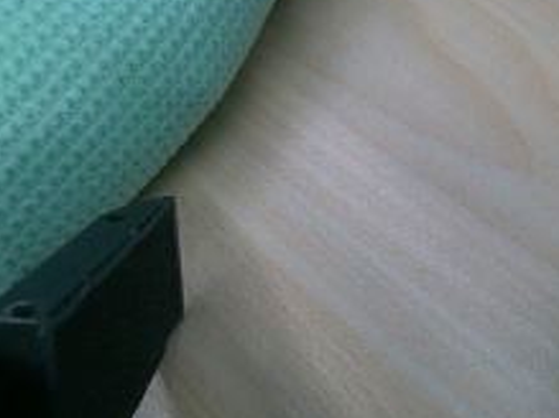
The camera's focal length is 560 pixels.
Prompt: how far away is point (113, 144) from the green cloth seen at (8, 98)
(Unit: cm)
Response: 1.8 centimeters

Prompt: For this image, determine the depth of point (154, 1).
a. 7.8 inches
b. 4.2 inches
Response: b

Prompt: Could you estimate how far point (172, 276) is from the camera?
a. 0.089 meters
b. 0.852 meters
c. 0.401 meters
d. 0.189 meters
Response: a

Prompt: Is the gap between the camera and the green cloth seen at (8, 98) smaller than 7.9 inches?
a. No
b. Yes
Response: b

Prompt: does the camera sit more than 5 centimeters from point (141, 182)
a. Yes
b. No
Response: a

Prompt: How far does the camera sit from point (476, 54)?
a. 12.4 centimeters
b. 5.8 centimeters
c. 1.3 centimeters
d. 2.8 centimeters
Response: a

